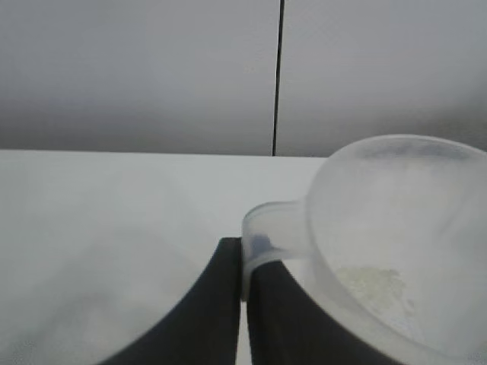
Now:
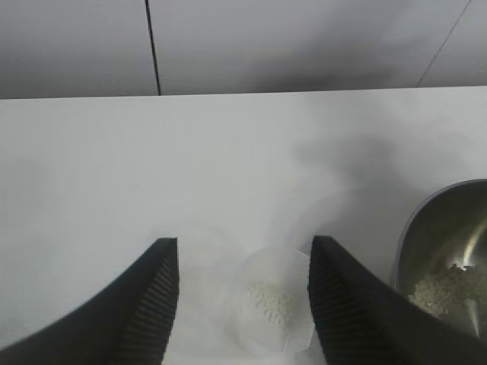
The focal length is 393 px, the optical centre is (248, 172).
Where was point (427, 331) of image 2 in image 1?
on the gripper
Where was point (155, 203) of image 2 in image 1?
hidden
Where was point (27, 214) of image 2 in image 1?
[132, 279]
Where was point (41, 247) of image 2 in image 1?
[141, 320]
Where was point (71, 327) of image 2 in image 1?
on the gripper
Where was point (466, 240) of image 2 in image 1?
out of view
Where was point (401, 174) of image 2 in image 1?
out of view
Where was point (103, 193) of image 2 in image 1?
hidden
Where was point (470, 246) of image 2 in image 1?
out of view
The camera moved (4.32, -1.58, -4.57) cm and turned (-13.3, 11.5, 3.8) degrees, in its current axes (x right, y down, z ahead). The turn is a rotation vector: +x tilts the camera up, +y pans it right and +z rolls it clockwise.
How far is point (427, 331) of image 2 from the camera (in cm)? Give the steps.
Same point in image 1: it moves with the camera, so can't triangulate
Depth: about 7.1 cm
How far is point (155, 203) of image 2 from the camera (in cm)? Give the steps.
Same point in image 1: hidden, so can't triangulate
Depth: about 37.8 cm
